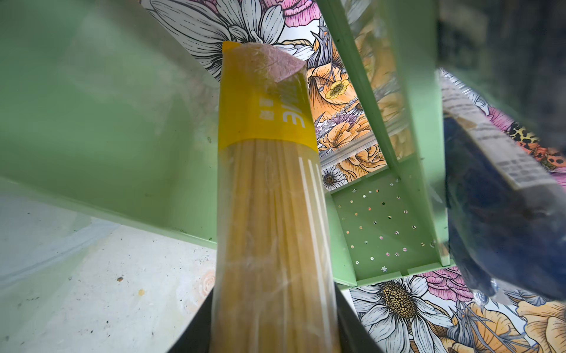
Input: I'd like the distance from the camera to the point at x=408, y=219. In cm, please.
Output: Around 38.3 centimeters
Input: For this photo, is the shelf at pixel x=91, y=122 or the point at x=399, y=266 closer to the camera?
Output: The shelf at pixel x=91, y=122
